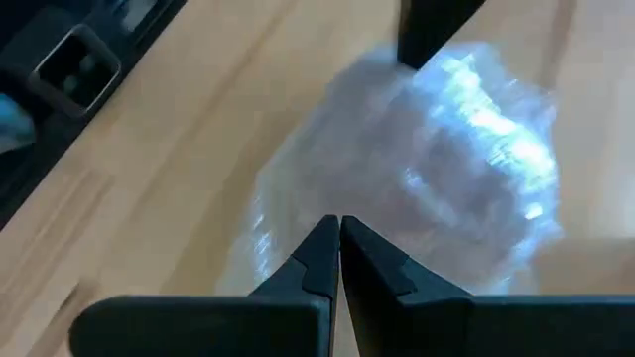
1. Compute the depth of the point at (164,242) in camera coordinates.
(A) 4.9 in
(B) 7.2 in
B
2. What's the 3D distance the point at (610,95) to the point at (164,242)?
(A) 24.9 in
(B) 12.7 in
B
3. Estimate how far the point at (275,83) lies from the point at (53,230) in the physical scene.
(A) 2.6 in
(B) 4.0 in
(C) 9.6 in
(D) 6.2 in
D
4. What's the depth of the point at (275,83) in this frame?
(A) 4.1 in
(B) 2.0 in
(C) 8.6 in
C
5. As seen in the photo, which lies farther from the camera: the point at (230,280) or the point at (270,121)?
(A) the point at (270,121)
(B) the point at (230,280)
A
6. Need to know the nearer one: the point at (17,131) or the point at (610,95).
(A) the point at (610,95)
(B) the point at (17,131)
B
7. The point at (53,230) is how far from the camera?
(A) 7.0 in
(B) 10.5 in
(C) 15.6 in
A
